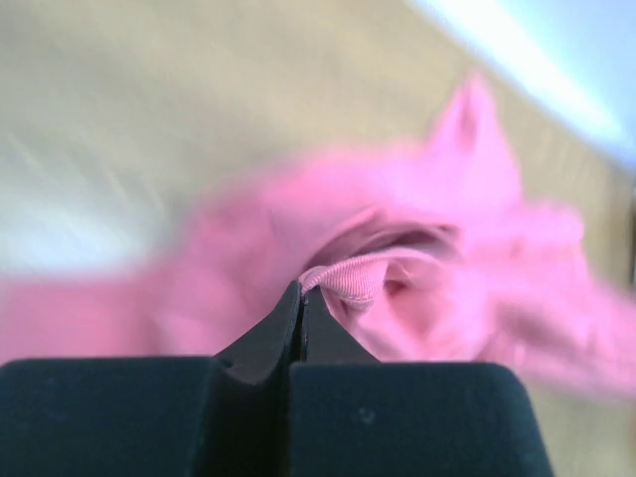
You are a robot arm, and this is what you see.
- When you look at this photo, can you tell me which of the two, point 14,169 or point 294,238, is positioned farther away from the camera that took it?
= point 294,238
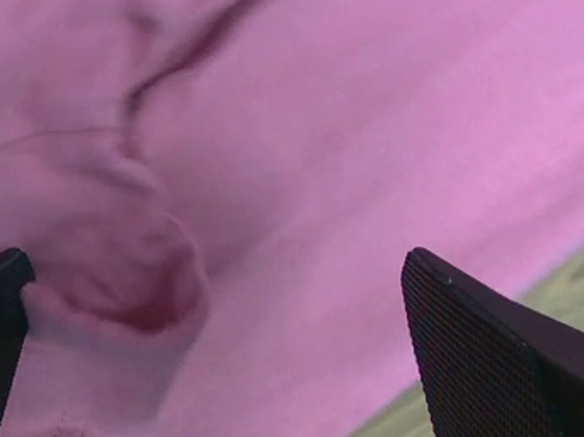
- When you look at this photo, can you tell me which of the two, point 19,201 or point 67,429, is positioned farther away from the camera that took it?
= point 67,429
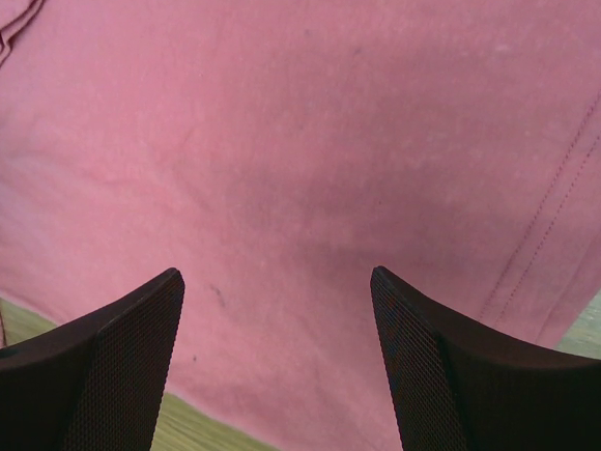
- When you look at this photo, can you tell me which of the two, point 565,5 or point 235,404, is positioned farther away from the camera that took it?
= point 235,404
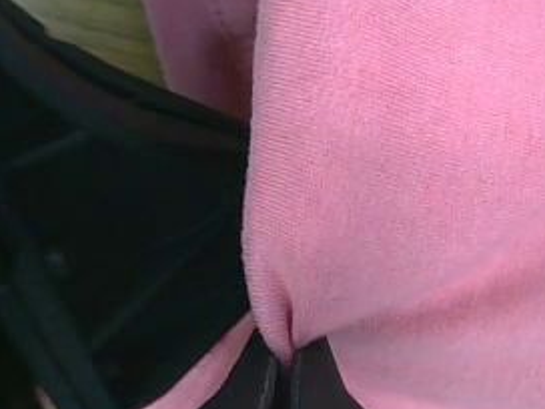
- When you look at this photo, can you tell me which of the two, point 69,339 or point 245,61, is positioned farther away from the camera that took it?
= point 245,61
